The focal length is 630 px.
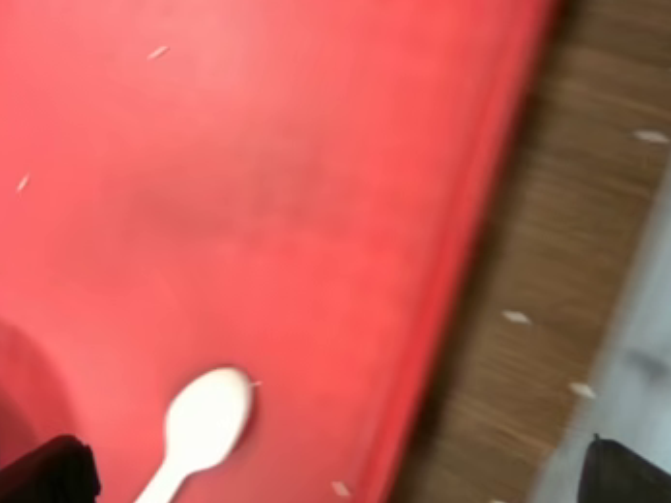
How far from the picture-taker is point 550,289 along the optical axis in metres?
0.23

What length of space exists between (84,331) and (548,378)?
21.4 cm

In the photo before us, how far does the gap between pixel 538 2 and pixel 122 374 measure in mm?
240

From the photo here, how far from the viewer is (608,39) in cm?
22.3

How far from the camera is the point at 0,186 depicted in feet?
1.04

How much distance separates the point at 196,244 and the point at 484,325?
13.0cm

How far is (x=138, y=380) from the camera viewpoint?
0.976 feet

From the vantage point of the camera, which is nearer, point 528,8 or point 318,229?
point 528,8

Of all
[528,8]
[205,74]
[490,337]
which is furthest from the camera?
[205,74]

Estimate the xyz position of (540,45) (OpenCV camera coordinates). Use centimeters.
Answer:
(7.6, -7.6, 23.0)

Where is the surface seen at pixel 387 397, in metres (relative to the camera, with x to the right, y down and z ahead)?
(0.021, 0.059, 0.255)

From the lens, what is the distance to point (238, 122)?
271 millimetres

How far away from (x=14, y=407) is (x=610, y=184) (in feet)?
0.99

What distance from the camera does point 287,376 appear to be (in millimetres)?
272

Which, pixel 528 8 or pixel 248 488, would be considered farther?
pixel 248 488

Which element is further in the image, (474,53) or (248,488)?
(248,488)

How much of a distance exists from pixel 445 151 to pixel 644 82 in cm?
7.4

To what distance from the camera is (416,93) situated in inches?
9.64

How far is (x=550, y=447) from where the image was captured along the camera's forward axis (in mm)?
239

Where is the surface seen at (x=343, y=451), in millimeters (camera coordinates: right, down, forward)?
(3, 84, 266)

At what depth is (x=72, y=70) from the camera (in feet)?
0.98

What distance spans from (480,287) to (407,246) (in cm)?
3.3

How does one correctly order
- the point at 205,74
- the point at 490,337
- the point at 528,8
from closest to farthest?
the point at 528,8
the point at 490,337
the point at 205,74
